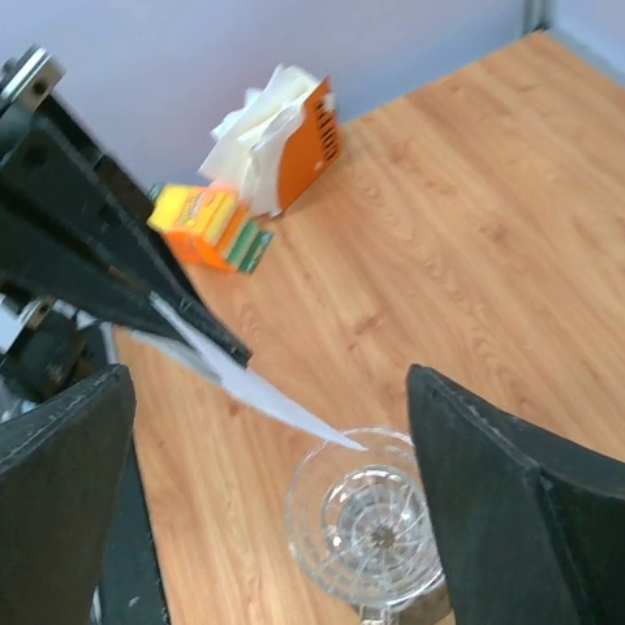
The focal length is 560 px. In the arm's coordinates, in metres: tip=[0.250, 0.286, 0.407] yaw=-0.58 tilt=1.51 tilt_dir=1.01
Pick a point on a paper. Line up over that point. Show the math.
Paper: pixel (245, 384)
Spot straight below the gripper: (373, 571)
Error right in the image ~ -0.026 m
Error up in the image ~ 0.037 m
Image right, in the arm's axes = (cos(yaw), sin(yaw)) = (cos(-0.58), sin(-0.58)) = (0.836, -0.548)
Image up, in the arm's axes = (-sin(yaw), cos(yaw)) = (0.548, 0.836)
Move = error right * image right + error up * image up = -0.026 * (0.836, -0.548) + 0.037 * (0.548, 0.836) = (-0.001, 0.045) m
Target = tip + move = (0.250, 0.286) + (-0.001, 0.045) = (0.249, 0.331) m
Length of the move = sqrt((-0.001)**2 + 0.045**2) = 0.045 m
Lined up before moving (within 0.02 m)? 0.045 >= 0.02, so no
